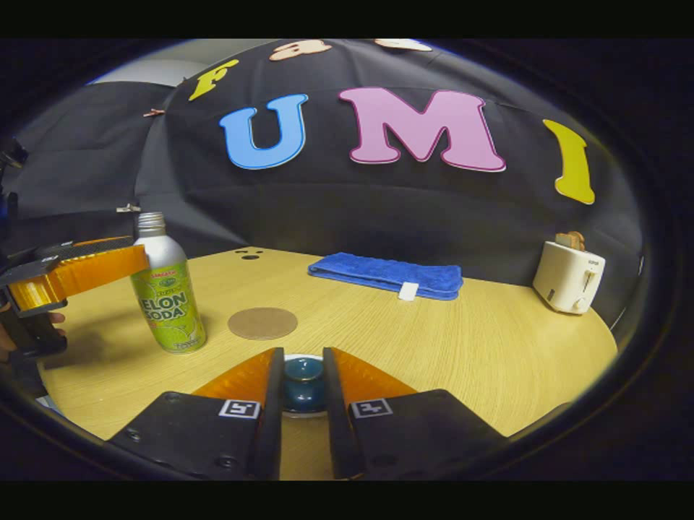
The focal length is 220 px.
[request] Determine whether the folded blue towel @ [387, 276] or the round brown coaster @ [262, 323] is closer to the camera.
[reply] the round brown coaster
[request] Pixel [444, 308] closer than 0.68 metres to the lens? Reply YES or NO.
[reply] YES
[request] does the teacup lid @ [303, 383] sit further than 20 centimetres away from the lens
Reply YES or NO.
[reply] NO
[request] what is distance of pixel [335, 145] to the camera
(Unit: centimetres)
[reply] approx. 47 centimetres
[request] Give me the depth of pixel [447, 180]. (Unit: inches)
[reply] approx. 16 inches
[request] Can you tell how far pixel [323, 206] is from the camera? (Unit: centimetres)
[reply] approx. 58 centimetres
